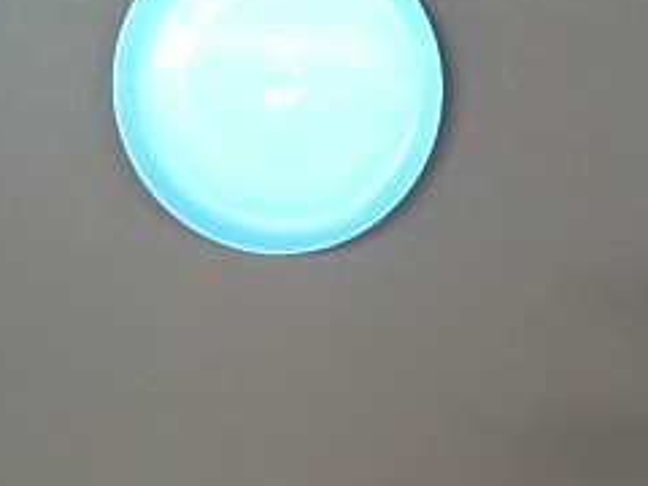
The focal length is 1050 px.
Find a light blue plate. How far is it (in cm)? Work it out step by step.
Pixel: (279, 74)
Edge pixels: (114, 86), (441, 86)
Span in the image = 441 - 114 = 327 px
True span: about 18.3 cm
Distance from the camera = focal length * true span / span in the image = 1050 * 18.3 / 327 = 58.8 cm
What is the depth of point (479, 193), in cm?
60.6
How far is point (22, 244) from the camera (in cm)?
61.6
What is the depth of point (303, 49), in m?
0.590
